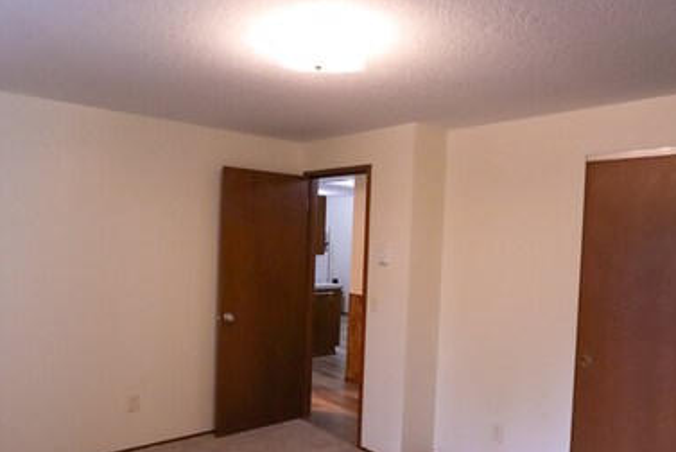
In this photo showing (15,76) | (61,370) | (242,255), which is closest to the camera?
(15,76)

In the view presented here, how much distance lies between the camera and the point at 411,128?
3.54 meters

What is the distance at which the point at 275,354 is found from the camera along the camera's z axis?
4.25 meters

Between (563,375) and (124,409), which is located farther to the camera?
(124,409)

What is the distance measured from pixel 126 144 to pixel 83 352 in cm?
137

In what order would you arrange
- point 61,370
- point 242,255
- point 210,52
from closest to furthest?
point 210,52 < point 61,370 < point 242,255

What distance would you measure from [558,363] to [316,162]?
2.39 metres

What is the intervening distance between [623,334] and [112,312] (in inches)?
122

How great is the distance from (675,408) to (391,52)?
2.13 meters

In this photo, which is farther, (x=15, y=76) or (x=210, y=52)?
(x=15, y=76)

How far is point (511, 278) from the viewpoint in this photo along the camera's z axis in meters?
3.24

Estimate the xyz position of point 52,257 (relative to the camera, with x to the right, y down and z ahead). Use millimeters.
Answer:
(-1724, 203, 3409)

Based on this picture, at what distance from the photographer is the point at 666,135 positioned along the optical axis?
2609 mm

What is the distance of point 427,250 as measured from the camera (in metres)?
3.59

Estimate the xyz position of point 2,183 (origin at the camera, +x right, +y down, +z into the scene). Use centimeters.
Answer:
(-191, -23, 325)

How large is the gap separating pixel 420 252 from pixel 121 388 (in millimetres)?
2192

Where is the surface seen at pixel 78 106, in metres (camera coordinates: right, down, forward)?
(-1.58, -0.72, 3.50)

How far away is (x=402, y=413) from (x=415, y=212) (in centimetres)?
131

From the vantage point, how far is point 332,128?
3.86 meters

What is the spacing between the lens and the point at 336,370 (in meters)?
6.05

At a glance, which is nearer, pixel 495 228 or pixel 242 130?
pixel 495 228

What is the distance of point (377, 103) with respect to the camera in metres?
3.09

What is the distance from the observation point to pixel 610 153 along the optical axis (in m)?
2.80
